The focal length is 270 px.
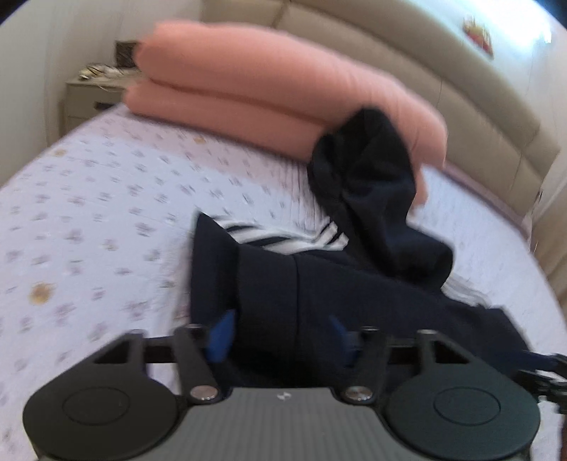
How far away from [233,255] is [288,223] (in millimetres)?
139

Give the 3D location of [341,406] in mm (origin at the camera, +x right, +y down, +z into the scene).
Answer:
(13, 37, 53)

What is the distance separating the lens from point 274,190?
0.36 m

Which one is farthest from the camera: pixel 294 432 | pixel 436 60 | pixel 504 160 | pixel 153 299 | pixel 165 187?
pixel 504 160

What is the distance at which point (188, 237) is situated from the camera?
25.5 centimetres

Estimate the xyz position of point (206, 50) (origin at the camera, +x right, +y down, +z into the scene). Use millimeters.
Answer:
(-122, -293, 300)

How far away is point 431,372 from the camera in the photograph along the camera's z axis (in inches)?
2.37

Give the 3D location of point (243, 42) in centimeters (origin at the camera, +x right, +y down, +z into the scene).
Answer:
(-6.7, -30.9, 30.8)

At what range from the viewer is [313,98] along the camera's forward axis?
1.181 ft

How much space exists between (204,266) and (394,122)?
1.254ft

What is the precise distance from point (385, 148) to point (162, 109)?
359 mm

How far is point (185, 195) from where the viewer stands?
0.29 m

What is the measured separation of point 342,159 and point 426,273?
0.694ft

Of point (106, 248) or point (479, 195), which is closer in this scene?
point (106, 248)

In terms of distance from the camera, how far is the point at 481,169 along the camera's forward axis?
930mm

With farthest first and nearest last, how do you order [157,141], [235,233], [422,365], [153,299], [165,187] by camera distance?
[157,141] > [165,187] > [235,233] > [153,299] > [422,365]

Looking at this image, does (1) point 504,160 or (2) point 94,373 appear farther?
(1) point 504,160

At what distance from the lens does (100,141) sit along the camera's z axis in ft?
0.99

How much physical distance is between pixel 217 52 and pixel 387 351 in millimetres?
418

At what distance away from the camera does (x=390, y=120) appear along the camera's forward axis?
352 millimetres

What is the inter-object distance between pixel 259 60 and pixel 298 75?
0.06 meters

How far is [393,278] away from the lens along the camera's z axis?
312 mm

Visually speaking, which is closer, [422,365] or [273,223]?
[422,365]
